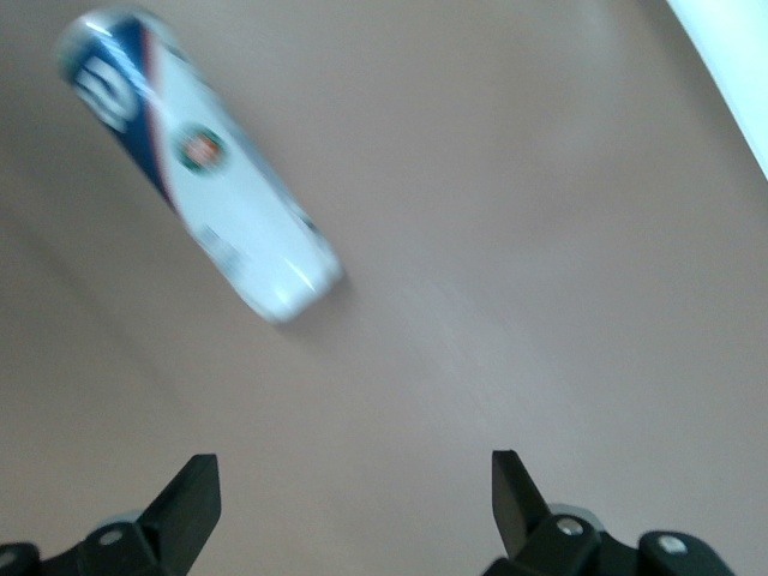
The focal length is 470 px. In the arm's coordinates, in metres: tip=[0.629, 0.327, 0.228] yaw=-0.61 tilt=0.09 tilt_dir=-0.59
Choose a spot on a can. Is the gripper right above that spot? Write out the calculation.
Can: at (198, 162)
Where the gripper would land: (346, 331)
Gap right in the picture ≈ -0.091 m
Gap up in the picture ≈ 0.125 m
Picture right, in the arm's axes = (cos(yaw), sin(yaw)) = (cos(-0.61), sin(-0.61)) = (0.820, -0.573)
Picture up, in the arm's axes = (-sin(yaw), cos(yaw)) = (0.573, 0.820)
Move = gap right · picture right + gap up · picture up = -0.091 · (0.820, -0.573) + 0.125 · (0.573, 0.820) = (-0.003, 0.155) m
Target = tip + move = (0.629, 0.327) + (-0.003, 0.155) = (0.626, 0.482) m
Length of the move = √((-0.003)² + 0.155²) = 0.155 m
Lined up (within 0.02 m)? 0.155 ≥ 0.02, so no
